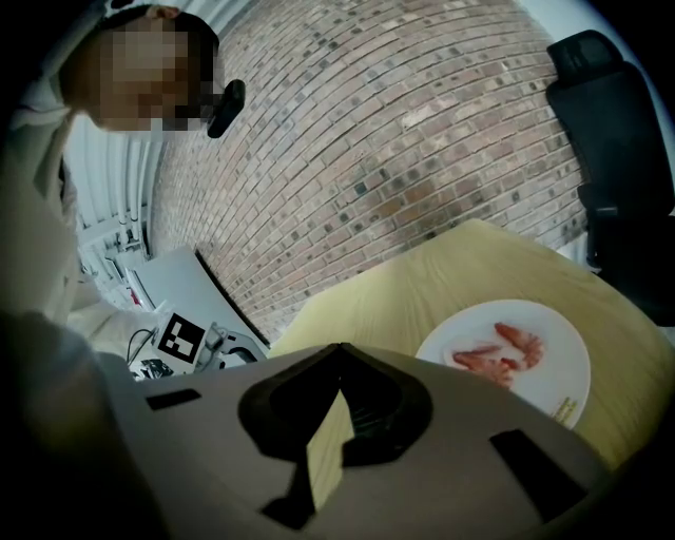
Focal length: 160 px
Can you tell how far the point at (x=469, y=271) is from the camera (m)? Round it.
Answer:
The camera is 0.21m from the point at (x=469, y=271).
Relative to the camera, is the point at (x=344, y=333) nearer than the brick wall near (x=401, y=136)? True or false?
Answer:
true
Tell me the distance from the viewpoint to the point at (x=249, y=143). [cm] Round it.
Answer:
I'd say 60cm.
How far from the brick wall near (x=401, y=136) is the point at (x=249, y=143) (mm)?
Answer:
roughly 692mm
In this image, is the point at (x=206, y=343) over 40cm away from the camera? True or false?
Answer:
false
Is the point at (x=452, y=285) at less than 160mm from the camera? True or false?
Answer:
false
